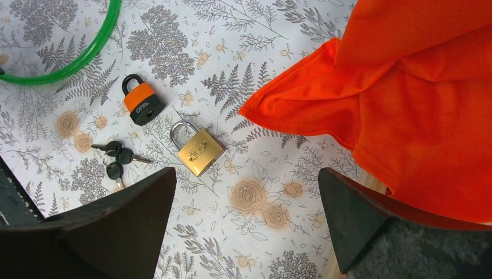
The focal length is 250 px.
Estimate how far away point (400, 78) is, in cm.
24.2
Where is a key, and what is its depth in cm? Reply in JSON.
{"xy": [115, 168], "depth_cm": 34.1}
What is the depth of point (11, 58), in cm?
40.2
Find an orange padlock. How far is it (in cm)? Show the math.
Location: (144, 104)
Endpoints: (127, 107), (151, 88)
Apparent size = √((151 - 127)² + (107 - 88)²) = 31 px
True size ≈ 4.1 cm
Distance = focal length × true size / apparent size = 250 × 4.1 / 31 = 33.1 cm
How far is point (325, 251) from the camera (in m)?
0.287
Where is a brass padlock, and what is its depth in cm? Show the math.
Location: (202, 150)
Endpoints: (179, 157), (206, 131)
Apparent size = √((206 - 179)² + (157 - 131)²) = 37 px
True size ≈ 4.7 cm
Distance = focal length × true size / apparent size = 250 × 4.7 / 37 = 31.8 cm
